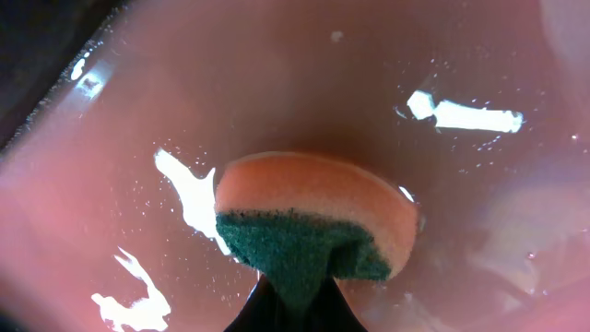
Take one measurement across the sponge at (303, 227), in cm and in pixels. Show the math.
Real size ≈ 3.6 cm
Edge pixels: (259, 269), (364, 171)
Apparent size = √((364 − 259)² + (269 − 171)²) = 144 px
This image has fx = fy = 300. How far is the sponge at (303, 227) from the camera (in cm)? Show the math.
Depth = focal length × real size / apparent size = 300 × 3.6 / 144 = 7.5 cm
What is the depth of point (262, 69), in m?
0.073
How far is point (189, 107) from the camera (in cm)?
7.9
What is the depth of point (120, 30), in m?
0.073
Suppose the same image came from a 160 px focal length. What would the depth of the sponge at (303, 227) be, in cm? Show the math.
Depth = focal length × real size / apparent size = 160 × 3.6 / 144 = 4.0 cm
